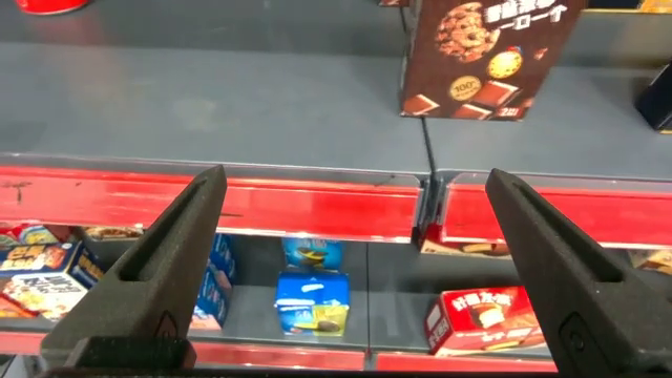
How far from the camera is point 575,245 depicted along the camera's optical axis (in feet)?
0.288

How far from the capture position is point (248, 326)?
535 millimetres

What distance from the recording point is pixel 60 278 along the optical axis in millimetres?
442

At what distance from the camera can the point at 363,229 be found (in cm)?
22.5

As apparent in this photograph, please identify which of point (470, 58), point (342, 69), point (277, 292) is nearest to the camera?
point (470, 58)

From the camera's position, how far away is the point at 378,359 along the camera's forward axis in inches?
20.87

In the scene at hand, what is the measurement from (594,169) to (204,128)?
259 millimetres

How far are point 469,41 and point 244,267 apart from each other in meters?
0.506

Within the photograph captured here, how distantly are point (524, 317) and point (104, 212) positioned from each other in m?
0.482

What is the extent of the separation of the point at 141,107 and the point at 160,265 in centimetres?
21.7

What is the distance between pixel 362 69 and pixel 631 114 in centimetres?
20.3

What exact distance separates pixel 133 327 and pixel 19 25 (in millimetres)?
411

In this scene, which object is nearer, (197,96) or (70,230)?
(197,96)

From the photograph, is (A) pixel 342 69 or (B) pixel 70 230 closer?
(A) pixel 342 69

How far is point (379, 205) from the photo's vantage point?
215 millimetres

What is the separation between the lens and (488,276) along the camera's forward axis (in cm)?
59.6

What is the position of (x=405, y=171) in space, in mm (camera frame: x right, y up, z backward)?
(45, 12, -217)

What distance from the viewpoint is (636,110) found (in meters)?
0.255

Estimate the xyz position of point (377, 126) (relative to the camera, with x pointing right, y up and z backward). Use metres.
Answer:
(0.031, 0.045, -0.242)

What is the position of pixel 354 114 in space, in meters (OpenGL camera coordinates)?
(0.015, 0.055, -0.250)

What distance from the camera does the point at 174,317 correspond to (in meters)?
0.082

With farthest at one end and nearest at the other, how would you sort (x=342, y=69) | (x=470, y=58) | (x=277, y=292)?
1. (x=277, y=292)
2. (x=342, y=69)
3. (x=470, y=58)
